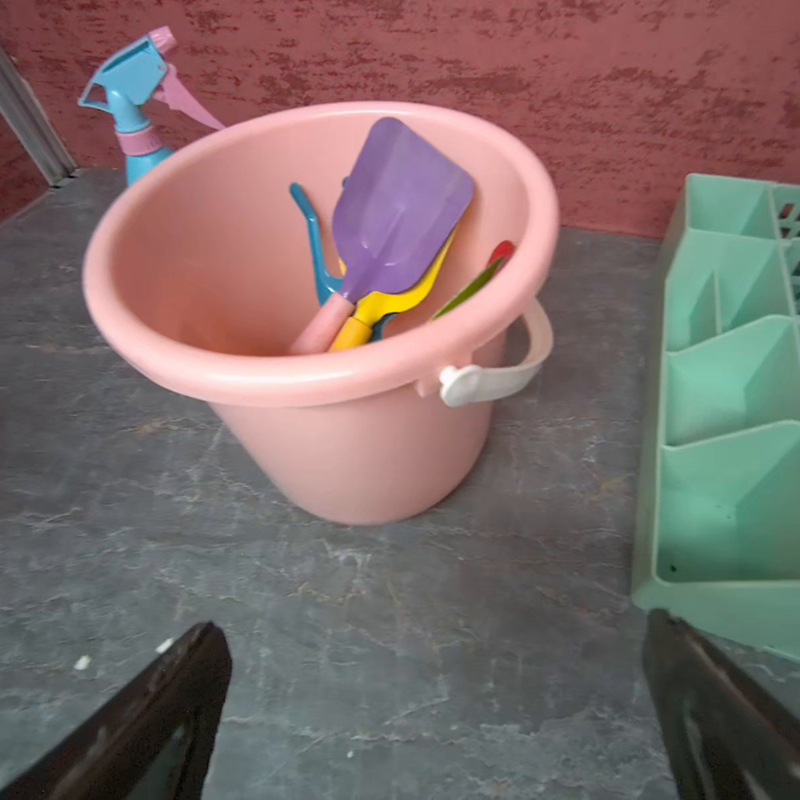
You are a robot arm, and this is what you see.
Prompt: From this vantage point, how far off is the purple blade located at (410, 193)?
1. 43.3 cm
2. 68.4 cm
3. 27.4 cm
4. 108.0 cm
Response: 3. 27.4 cm

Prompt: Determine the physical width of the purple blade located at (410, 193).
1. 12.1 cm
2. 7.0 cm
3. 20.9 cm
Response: 2. 7.0 cm

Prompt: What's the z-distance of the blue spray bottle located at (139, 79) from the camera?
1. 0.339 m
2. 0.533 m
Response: 1. 0.339 m

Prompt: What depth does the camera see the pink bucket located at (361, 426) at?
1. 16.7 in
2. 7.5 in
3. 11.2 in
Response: 2. 7.5 in

